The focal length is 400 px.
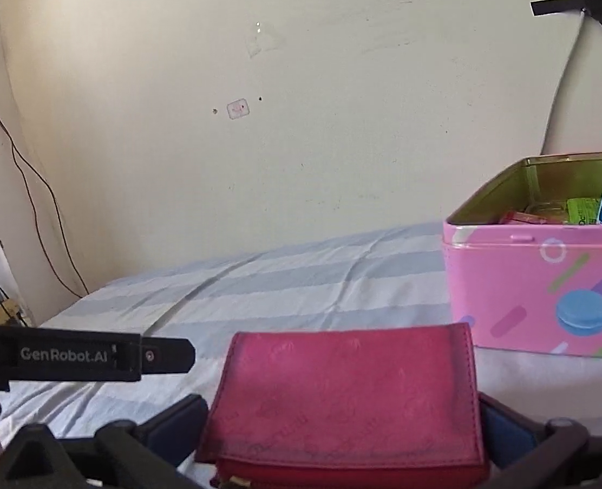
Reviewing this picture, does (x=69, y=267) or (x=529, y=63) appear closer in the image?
(x=529, y=63)

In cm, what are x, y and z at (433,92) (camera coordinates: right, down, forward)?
(15.2, -18.6, 44.1)

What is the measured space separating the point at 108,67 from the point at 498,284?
0.681m

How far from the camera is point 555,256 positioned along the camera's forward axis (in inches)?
6.31

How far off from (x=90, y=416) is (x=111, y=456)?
0.535 feet

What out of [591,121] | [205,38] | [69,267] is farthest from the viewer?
[69,267]

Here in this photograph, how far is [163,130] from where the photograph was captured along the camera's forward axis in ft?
1.954

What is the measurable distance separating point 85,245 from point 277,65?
53.6cm

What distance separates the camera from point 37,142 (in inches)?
28.21

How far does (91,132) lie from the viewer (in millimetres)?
652

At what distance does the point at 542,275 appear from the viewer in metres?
0.169

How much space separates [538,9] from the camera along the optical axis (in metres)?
0.355

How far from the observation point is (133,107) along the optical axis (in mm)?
602

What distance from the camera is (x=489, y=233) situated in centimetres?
18.5

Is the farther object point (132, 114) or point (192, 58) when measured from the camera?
point (132, 114)

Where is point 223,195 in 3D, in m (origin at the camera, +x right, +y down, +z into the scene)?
(-0.115, -0.075, 0.595)

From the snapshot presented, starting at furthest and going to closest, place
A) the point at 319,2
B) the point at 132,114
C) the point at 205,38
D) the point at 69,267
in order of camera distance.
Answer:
1. the point at 69,267
2. the point at 132,114
3. the point at 205,38
4. the point at 319,2

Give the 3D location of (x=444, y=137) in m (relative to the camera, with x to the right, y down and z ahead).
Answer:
(0.168, -0.133, 0.455)

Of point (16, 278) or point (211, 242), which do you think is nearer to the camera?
point (211, 242)

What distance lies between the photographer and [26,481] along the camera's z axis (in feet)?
0.171

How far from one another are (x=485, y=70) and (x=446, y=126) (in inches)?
3.44

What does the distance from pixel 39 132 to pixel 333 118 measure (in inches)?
25.10

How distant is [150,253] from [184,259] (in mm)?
78
